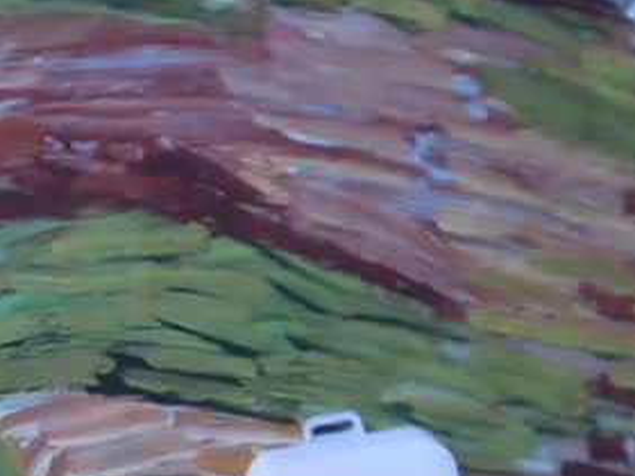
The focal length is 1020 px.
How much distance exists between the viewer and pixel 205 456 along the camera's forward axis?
1.263 ft

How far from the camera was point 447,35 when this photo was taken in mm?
400

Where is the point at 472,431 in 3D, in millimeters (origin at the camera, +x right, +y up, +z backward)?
(58, -73, -401)

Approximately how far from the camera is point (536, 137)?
40.5 centimetres

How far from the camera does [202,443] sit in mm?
385

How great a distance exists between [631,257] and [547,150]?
0.052 meters

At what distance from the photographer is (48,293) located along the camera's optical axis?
1.236 ft

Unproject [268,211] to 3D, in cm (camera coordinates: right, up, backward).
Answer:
(-1.8, 1.0, -38.9)

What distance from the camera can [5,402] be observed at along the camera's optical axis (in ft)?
1.228

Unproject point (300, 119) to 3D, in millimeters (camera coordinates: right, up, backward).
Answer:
(-6, 45, -391)

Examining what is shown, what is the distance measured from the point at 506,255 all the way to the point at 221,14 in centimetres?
14.2

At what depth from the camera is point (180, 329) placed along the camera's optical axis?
38.4 centimetres

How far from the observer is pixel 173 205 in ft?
1.260

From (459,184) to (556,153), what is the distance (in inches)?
1.55

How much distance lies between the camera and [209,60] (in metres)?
0.386

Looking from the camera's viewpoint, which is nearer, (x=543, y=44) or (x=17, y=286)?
(x=17, y=286)

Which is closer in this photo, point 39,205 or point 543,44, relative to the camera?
point 39,205

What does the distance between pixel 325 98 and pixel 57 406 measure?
0.155 meters

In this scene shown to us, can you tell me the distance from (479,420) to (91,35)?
20.7 cm

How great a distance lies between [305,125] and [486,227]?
0.079 m
